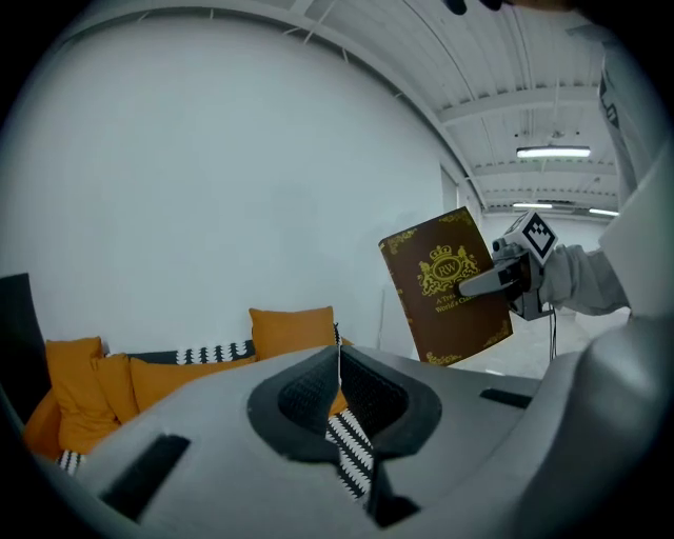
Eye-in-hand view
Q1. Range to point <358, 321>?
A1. 40.4 inches

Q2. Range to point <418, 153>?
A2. 52.4 inches

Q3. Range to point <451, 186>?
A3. 96.5 inches

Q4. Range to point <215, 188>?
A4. 20.2 inches

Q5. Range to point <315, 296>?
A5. 32.5 inches

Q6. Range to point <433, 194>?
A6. 60.5 inches

